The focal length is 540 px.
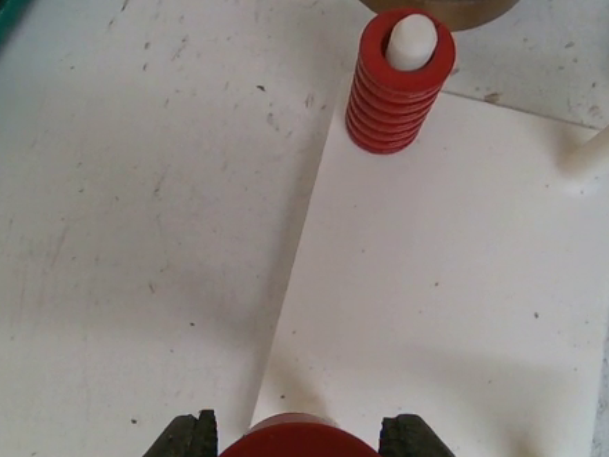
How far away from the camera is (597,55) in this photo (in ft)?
0.81

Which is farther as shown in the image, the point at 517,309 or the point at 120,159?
the point at 120,159

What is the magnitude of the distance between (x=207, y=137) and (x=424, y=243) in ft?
0.33

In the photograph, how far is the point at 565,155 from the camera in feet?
0.71

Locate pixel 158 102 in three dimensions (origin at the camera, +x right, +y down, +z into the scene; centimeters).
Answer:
(-6.3, -5.4, 23.4)

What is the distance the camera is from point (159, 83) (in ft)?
0.78

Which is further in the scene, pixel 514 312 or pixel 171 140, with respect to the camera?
pixel 171 140

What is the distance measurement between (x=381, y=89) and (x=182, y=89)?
0.332 feet

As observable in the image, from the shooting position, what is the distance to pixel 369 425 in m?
0.19

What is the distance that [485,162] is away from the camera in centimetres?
21.5

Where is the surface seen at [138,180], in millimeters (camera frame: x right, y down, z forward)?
(-69, -20, 224)

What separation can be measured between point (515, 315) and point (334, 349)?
6.8cm

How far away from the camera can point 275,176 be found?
226mm

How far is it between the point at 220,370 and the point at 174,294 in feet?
0.12

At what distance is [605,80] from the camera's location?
9.55 inches

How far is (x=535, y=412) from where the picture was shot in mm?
188

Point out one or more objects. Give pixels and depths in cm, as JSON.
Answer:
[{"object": "large spring", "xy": [305, 450], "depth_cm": 7.6}]

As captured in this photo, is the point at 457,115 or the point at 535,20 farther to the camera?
the point at 535,20
